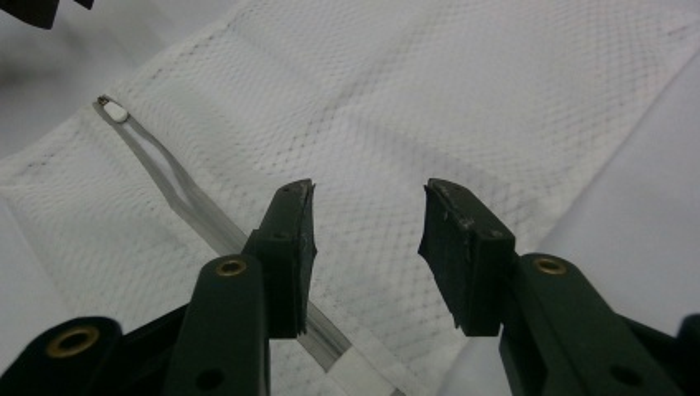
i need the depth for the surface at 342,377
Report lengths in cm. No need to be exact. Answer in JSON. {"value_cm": 15}
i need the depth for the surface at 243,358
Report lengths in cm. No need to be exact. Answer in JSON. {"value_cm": 5}
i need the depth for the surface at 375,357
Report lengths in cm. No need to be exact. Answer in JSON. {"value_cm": 15}
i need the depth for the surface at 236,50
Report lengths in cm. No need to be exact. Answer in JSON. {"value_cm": 27}
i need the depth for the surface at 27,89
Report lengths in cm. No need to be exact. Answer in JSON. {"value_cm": 28}
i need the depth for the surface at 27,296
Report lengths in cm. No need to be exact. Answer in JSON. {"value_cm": 19}
